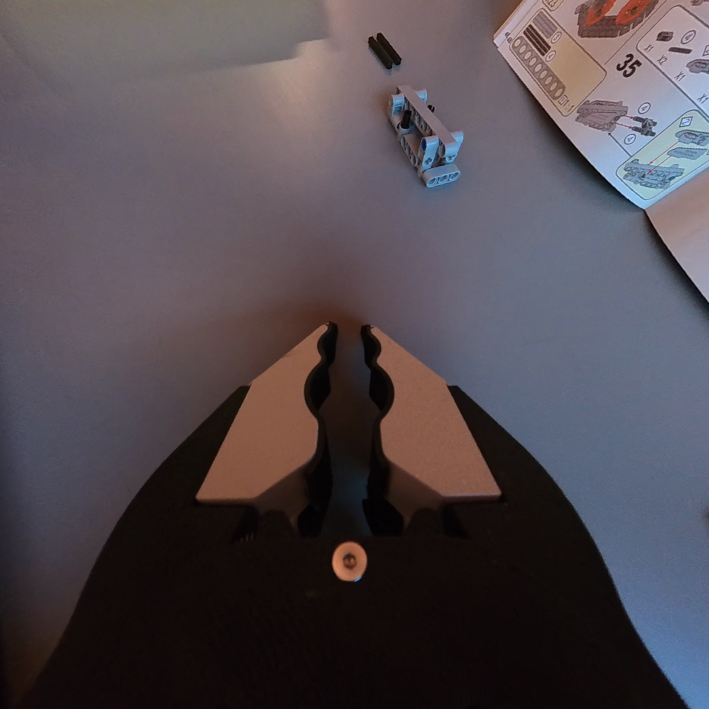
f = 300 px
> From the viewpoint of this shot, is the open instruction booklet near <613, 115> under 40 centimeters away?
yes
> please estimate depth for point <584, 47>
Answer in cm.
~19.0 centimeters
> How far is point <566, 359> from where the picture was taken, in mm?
~161 millimeters
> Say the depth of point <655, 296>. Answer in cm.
~17.6 centimeters
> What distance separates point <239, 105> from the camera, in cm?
~19.7 centimeters
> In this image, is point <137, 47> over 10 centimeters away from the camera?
yes
